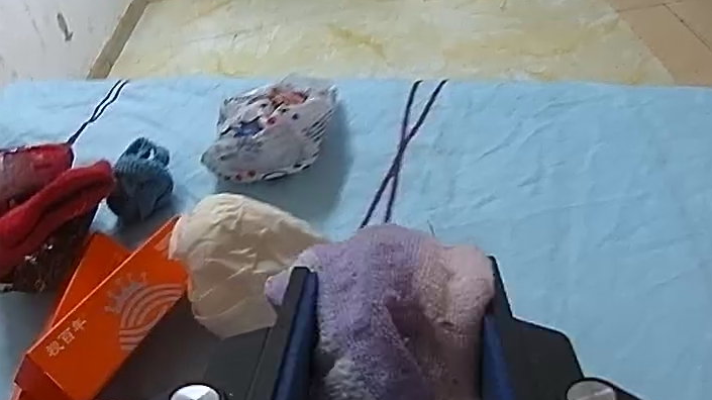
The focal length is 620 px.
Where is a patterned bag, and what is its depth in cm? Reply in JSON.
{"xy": [277, 129], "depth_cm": 26.3}
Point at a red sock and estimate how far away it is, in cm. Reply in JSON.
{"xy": [39, 220], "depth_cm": 21.2}
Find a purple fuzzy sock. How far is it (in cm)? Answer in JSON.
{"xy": [388, 341], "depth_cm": 10.0}
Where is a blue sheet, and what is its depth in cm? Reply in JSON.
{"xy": [640, 210], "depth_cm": 23.6}
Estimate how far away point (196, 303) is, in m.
0.196
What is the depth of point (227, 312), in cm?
19.4
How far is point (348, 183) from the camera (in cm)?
27.8
